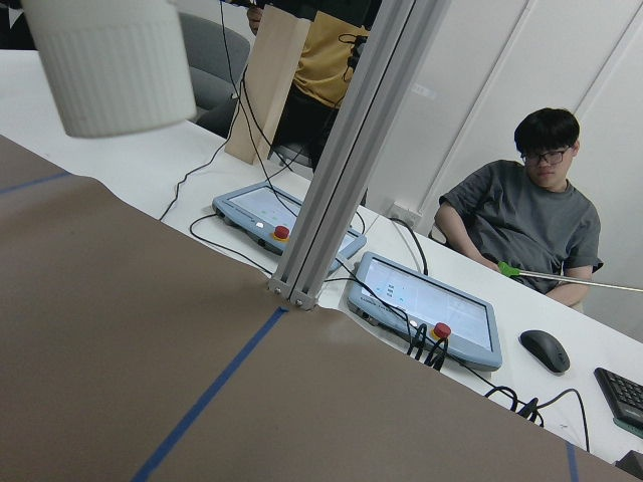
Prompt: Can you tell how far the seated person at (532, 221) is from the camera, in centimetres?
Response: ~163.7 centimetres

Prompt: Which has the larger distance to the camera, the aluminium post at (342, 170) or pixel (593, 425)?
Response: pixel (593, 425)

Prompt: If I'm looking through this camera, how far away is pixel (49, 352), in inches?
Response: ~17.1 inches

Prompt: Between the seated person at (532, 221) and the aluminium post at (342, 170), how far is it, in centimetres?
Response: ~131.1 centimetres

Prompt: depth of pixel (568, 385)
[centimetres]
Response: ~90.1 centimetres

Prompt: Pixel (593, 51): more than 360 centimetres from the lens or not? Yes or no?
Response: no

